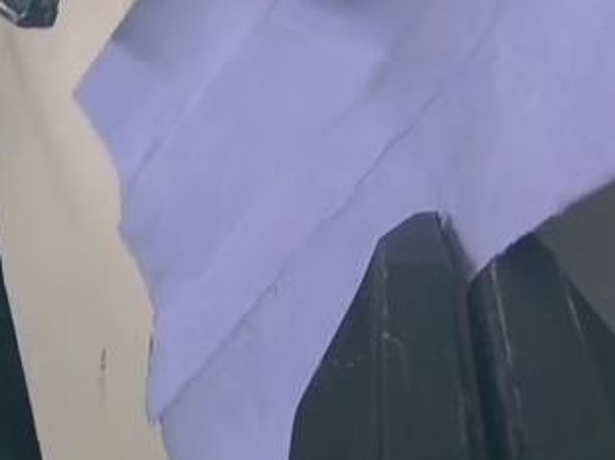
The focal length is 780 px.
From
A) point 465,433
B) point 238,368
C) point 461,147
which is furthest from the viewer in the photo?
point 238,368

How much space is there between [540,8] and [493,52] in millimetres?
10

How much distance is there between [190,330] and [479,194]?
0.263ft

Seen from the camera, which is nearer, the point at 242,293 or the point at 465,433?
the point at 465,433

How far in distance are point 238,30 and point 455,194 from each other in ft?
0.29

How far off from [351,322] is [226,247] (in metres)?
0.08

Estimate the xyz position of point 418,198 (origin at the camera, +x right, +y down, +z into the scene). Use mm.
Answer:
(15, -4, 105)

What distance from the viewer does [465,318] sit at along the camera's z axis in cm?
7.1

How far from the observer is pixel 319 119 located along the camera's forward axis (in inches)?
5.53

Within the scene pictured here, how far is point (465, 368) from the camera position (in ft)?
0.22

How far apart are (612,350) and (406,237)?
2.3 cm

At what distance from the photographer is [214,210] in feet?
0.52

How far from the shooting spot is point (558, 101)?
0.08 meters

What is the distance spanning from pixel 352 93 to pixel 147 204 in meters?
0.06

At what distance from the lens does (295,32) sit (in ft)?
0.49

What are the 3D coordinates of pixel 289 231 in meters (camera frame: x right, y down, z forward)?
(-0.003, 0.000, 0.137)

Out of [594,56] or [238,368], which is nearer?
[594,56]

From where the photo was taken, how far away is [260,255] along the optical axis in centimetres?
14.0

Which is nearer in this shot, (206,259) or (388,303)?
(388,303)

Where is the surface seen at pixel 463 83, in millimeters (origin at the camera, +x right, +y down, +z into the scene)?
(22, -21, 106)

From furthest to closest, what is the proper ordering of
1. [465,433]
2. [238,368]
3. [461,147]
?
[238,368]
[461,147]
[465,433]

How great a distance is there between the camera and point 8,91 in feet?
1.06

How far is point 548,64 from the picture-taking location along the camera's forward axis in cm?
8.5
